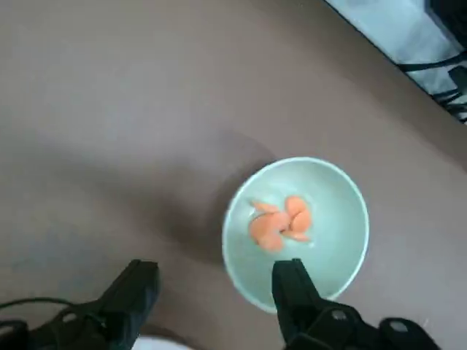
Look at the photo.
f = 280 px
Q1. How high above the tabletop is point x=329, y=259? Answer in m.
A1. 0.037 m.

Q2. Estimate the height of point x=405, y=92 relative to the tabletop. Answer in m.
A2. 0.000 m.

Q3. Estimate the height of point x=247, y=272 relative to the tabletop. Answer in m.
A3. 0.028 m.

